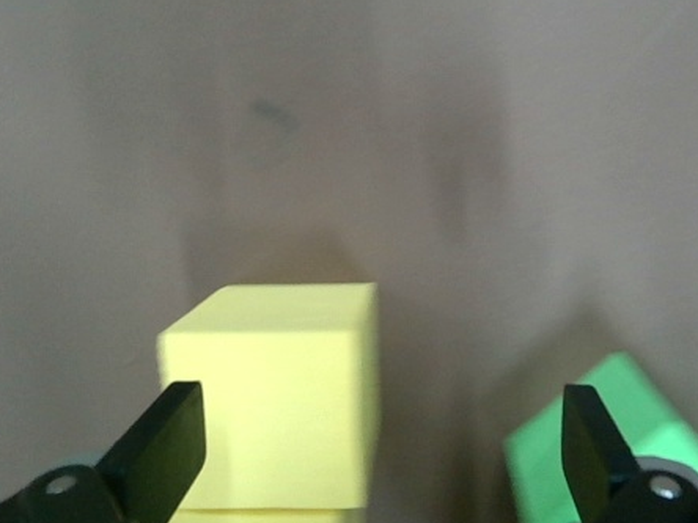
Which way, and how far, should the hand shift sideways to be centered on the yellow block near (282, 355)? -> Left: 1.3 inches
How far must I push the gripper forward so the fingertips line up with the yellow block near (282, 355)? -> 1.1 inches
